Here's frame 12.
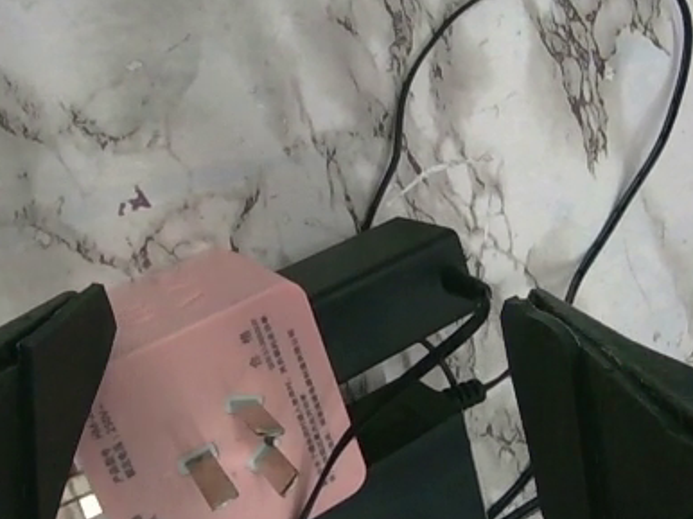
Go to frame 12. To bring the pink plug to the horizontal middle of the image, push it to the right.
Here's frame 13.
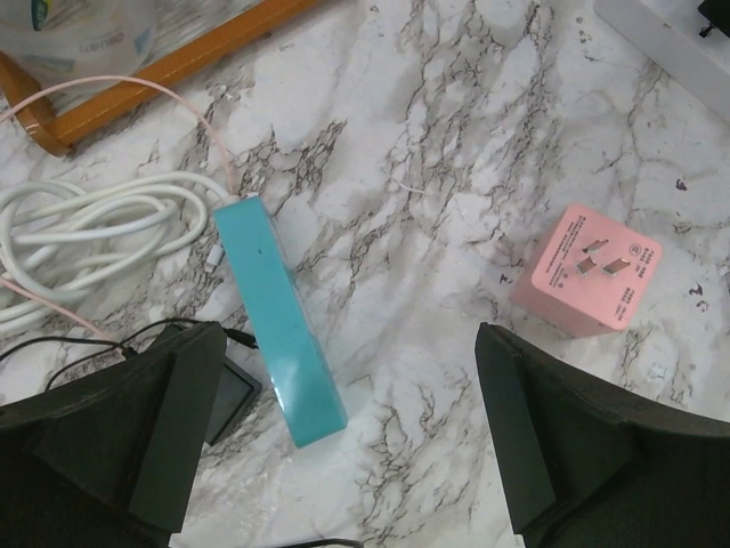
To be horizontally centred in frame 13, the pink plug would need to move left.
